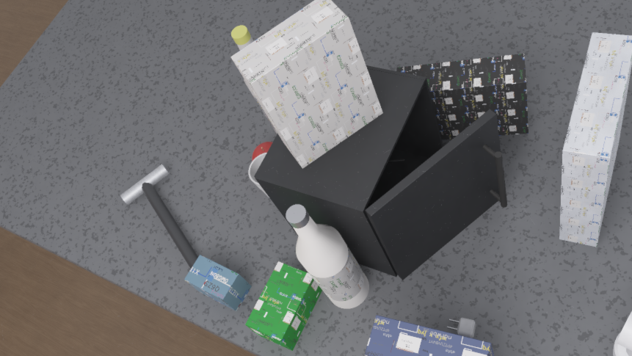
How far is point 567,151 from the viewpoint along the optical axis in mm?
879

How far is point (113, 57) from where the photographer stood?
1.681 metres

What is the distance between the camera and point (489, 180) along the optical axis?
1104 mm

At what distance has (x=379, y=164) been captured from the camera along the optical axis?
38.86 inches

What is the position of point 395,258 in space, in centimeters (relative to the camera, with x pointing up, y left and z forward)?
(-13.1, -13.0, 108.5)

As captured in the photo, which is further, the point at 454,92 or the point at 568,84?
the point at 568,84

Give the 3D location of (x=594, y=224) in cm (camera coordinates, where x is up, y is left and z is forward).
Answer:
(-7.3, -43.2, 103.0)

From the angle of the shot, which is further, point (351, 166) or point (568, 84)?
point (568, 84)

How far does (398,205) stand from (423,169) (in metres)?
0.065

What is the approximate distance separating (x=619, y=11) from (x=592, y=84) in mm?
490

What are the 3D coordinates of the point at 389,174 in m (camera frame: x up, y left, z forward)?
(0.007, -0.141, 1.270)

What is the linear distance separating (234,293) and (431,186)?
1.400ft

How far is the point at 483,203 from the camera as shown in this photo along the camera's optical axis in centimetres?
115.1

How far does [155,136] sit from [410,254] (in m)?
0.691

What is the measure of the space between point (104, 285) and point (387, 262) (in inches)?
62.17

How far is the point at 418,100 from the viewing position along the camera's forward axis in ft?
3.605

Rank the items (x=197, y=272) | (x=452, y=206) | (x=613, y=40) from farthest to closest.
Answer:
(x=197, y=272) → (x=452, y=206) → (x=613, y=40)

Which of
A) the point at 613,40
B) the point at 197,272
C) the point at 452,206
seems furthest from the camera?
the point at 197,272

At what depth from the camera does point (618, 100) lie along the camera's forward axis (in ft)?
2.928

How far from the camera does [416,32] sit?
1432 mm

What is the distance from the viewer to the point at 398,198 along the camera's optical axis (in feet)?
3.160

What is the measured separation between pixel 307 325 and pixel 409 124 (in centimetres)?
40.1

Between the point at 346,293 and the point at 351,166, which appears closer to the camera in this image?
the point at 351,166
